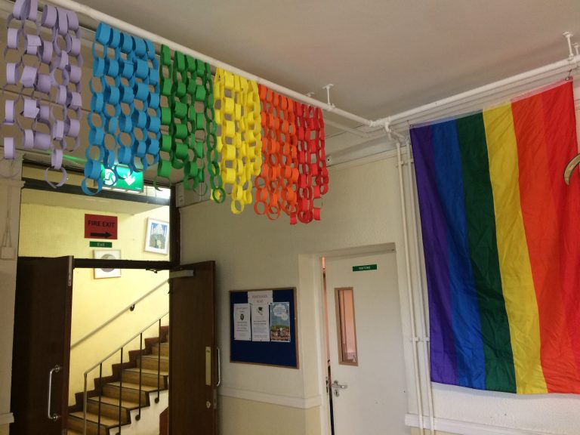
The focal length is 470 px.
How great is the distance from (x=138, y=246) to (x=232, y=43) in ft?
9.34

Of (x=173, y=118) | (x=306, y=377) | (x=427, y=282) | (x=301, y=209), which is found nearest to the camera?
(x=173, y=118)

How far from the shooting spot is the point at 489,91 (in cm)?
281

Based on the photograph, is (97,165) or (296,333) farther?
(296,333)

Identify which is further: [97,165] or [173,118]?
[173,118]

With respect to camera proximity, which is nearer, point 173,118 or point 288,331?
point 173,118

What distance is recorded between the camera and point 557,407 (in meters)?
2.63

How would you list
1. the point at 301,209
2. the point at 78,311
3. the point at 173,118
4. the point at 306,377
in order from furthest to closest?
the point at 78,311, the point at 306,377, the point at 301,209, the point at 173,118

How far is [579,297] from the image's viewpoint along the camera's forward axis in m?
2.54

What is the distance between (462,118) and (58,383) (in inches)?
132

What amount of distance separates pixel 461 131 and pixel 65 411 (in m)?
3.31

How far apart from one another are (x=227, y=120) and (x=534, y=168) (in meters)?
1.79

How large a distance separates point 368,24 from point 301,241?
205 centimetres

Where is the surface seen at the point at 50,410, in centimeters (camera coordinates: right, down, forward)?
(-172, 139, 337)

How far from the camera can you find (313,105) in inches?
105

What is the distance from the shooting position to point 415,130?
3246mm

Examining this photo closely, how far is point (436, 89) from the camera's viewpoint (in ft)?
10.2

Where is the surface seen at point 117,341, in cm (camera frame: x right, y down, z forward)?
(-236, 170, 642)

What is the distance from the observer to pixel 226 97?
224 cm

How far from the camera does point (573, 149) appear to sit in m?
2.61

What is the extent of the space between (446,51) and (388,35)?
42 cm

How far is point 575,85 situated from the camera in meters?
2.76

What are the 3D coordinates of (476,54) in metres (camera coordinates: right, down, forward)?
(1.05, -0.92, 2.65)
